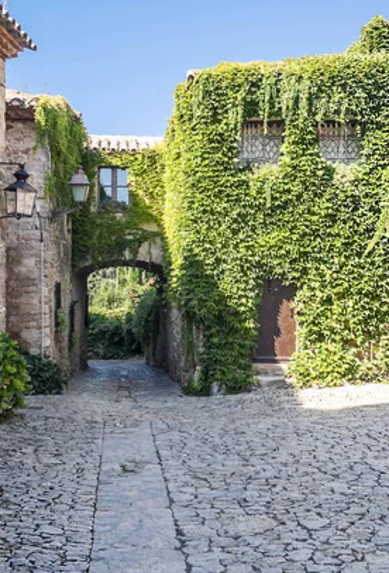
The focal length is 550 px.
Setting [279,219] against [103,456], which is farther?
[279,219]

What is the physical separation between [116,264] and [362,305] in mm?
6456

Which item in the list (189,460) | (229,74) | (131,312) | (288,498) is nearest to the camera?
(288,498)

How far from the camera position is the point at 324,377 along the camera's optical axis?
10.3 m

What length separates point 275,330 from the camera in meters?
10.6

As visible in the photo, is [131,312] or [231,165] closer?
[231,165]

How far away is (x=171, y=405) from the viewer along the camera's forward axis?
9.63 metres

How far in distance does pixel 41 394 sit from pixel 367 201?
6.90 metres

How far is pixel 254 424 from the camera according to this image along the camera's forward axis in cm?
754

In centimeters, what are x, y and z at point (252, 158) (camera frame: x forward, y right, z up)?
(1020, 110, 240)

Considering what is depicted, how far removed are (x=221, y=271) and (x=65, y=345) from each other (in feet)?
15.4

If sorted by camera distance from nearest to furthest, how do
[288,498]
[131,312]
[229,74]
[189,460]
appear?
[288,498], [189,460], [229,74], [131,312]

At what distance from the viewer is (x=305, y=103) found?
9739mm

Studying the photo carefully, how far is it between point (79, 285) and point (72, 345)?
176cm

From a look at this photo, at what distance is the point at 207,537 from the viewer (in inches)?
157

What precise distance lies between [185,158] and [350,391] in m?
5.11

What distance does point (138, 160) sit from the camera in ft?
44.1

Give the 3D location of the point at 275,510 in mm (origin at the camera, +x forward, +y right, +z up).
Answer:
(4448, 628, -1735)

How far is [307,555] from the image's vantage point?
3.74 metres

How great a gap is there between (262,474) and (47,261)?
690 cm

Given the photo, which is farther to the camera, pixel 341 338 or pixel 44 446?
pixel 341 338

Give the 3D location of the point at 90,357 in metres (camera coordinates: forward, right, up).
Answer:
(22.68, -4.27, -2.91)

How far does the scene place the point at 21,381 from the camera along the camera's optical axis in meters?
6.92
